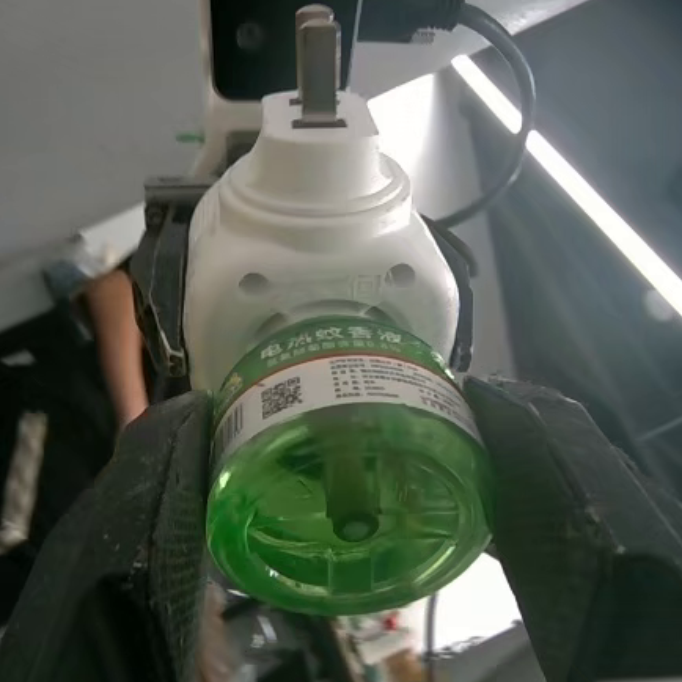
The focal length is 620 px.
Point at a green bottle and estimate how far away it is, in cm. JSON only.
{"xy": [349, 500], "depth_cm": 8.3}
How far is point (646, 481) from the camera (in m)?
0.07
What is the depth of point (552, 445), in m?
0.07
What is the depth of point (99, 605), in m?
0.06
